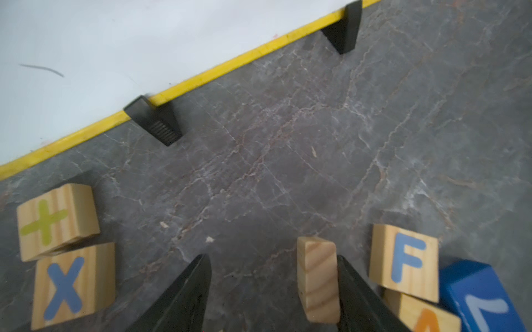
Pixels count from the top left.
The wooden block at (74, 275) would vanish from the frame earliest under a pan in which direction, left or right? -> right
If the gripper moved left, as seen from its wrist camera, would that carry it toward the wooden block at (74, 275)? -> yes
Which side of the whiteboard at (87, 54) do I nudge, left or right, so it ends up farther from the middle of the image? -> right
